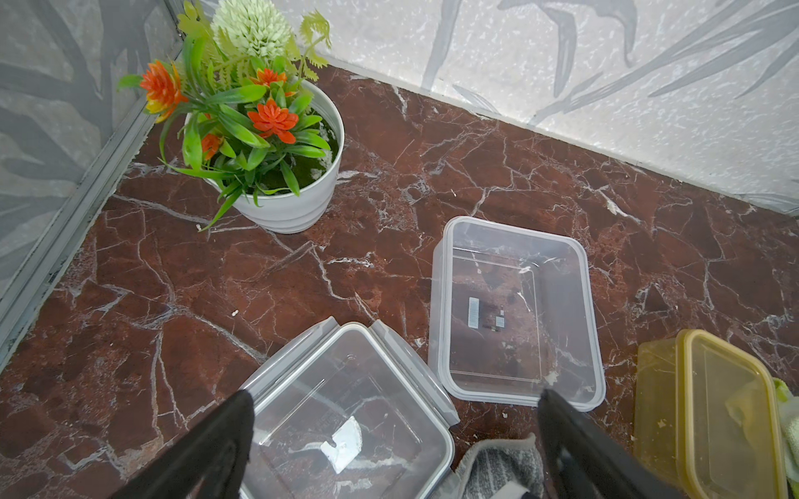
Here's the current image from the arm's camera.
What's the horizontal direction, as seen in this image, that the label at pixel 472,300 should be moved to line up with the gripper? Left
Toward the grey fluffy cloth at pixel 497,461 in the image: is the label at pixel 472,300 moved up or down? Down
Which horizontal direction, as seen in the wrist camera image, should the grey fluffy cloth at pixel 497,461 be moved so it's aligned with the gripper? Left
